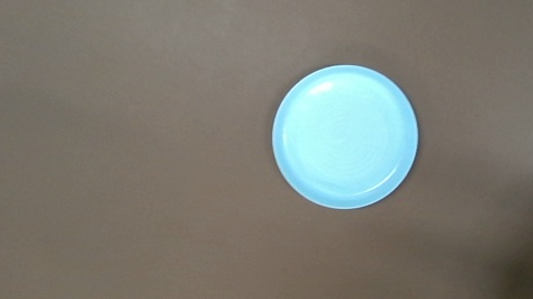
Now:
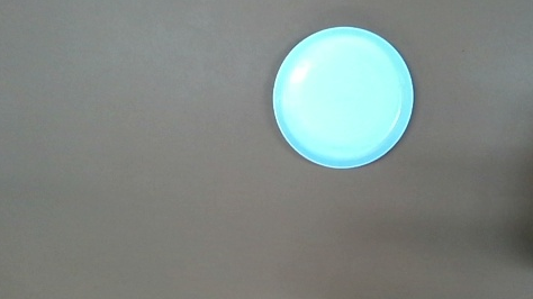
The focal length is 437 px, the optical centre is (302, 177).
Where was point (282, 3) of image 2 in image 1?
[304, 29]
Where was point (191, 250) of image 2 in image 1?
[165, 252]
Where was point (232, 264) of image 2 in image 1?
[202, 275]
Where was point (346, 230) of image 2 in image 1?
[322, 267]
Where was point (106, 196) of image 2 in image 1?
[92, 181]
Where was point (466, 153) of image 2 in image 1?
[458, 217]
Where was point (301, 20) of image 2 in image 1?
[320, 50]
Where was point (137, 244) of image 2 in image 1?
[114, 235]
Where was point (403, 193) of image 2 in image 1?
[386, 243]
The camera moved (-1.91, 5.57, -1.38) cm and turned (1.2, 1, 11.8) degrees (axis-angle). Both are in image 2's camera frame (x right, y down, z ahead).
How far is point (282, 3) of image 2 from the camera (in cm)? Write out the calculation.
In image 1: (304, 29)
Lens distortion: small
Corrected for the turn = (304, 29) rotated by (-1.2, -1, -11.8) degrees = (267, 42)
Disparity in y = 42 − 3 = 39 px
Pixels from centre = 42 − 177 = -135 px
Depth = (focal length × move down − pixels from centre × move ahead) ÷ disparity = (437 × 5.57 − (-135) × (-1.38)) ÷ 39 = (2434.09 − 186.3) ÷ 39 = 2247.79 ÷ 39 = 57.6 cm
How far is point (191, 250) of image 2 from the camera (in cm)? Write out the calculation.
In image 1: (165, 252)
Lens distortion: small
Corrected for the turn = (165, 252) rotated by (-1.2, -1, -11.8) degrees = (175, 289)
Disparity in y = 289 − 250 = 39 px
Pixels from centre = 289 − 177 = 112 px
Depth = (focal length × move down − pixels from centre × move ahead) ÷ disparity = (437 × 5.57 − 112 × (-1.38)) ÷ 39 = (2434.09 − (-154.56)) ÷ 39 = 2588.65 ÷ 39 = 66.4 cm
